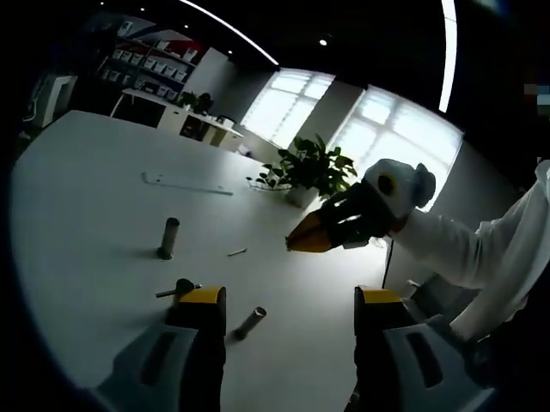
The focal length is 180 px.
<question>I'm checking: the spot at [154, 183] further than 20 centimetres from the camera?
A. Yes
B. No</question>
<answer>A. Yes</answer>
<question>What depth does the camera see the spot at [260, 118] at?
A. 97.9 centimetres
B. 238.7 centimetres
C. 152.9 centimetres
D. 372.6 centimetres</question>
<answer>D. 372.6 centimetres</answer>
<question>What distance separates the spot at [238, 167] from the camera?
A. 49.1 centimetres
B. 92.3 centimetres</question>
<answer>B. 92.3 centimetres</answer>
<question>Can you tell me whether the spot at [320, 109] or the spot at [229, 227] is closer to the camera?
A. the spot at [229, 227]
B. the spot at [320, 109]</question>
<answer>A. the spot at [229, 227]</answer>
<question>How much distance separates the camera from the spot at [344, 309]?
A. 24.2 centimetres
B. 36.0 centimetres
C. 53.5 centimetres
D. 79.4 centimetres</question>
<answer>B. 36.0 centimetres</answer>
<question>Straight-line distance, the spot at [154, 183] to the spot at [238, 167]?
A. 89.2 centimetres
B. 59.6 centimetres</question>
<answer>B. 59.6 centimetres</answer>
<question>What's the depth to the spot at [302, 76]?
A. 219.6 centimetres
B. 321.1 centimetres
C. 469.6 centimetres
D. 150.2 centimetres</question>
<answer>B. 321.1 centimetres</answer>
